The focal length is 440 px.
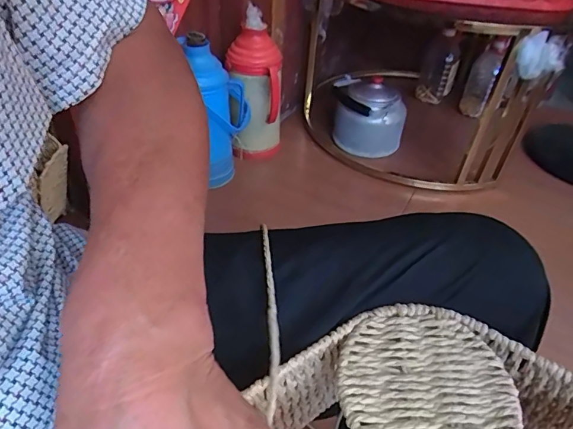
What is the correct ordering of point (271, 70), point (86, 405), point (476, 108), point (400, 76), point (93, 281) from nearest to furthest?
point (86, 405), point (93, 281), point (271, 70), point (476, 108), point (400, 76)

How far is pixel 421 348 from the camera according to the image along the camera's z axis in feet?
0.999

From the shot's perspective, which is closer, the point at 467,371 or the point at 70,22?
the point at 70,22

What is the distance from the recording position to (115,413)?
0.557 feet

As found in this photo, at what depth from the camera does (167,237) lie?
218mm

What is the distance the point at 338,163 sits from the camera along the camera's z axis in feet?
4.265

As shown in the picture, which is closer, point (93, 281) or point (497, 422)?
point (93, 281)

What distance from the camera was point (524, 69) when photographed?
40.43 inches

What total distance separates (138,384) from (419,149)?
4.714 ft

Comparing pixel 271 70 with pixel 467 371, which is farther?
pixel 271 70

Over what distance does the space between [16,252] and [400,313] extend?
257 mm

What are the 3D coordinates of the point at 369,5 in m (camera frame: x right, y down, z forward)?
(0.194, -0.488, 1.016)

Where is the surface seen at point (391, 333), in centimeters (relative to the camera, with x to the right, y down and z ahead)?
(7.5, 8.5, 31.2)

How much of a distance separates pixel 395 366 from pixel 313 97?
49.20 inches

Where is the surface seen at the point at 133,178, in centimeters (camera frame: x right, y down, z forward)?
(-8.0, -1.9, 22.6)

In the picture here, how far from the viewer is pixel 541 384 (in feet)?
1.002

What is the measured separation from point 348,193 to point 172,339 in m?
1.099

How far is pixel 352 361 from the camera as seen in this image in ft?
0.979

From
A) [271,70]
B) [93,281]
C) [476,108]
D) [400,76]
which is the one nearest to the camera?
[93,281]

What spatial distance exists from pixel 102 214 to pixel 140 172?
3.0 cm

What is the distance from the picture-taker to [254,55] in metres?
1.098

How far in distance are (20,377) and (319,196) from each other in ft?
3.533

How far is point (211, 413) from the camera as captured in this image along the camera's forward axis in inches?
7.42
